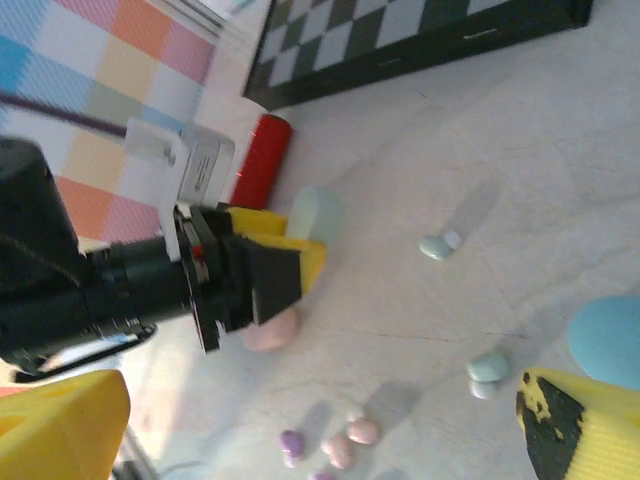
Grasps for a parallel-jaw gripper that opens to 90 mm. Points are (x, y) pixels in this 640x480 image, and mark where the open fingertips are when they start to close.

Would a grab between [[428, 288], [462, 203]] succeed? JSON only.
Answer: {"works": true}

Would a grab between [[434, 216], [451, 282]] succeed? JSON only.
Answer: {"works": true}

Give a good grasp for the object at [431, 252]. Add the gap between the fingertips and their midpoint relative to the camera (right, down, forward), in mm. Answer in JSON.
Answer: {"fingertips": [[441, 222], [447, 274]], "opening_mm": 38, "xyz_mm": [87, 5, 266]}

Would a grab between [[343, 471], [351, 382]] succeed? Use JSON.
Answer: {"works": false, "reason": "slips"}

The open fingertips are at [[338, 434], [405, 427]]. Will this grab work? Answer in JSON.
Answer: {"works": false, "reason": "slips"}

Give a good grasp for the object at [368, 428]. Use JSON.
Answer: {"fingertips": [[364, 458], [366, 402]]}

